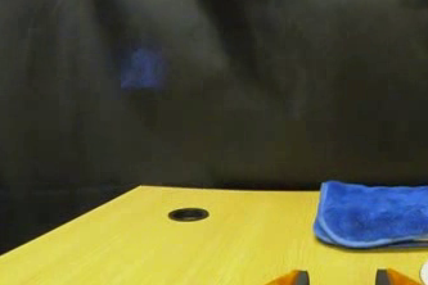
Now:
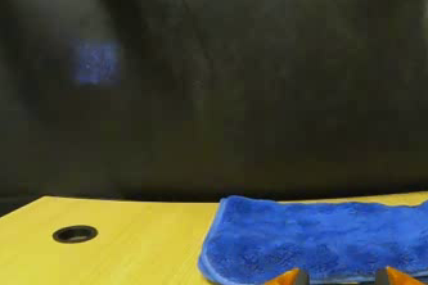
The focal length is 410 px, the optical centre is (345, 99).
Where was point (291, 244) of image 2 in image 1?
[391, 211]
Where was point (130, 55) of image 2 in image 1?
[235, 64]
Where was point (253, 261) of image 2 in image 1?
[365, 223]
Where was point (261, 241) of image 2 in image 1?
[368, 209]
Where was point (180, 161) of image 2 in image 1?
[275, 154]
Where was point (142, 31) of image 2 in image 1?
[249, 45]
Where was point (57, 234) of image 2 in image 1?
[171, 214]
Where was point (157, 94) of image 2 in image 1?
[260, 98]
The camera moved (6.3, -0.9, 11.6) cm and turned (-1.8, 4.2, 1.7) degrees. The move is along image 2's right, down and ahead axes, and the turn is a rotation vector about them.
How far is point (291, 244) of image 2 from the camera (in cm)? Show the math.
In image 1: (391, 211)
Lens distortion: too large to triangulate
Depth by eye ≈ 30.0 cm
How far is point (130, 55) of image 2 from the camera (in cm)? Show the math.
In image 1: (235, 64)
Lens distortion: too large to triangulate
Depth by eye ≈ 45.6 cm
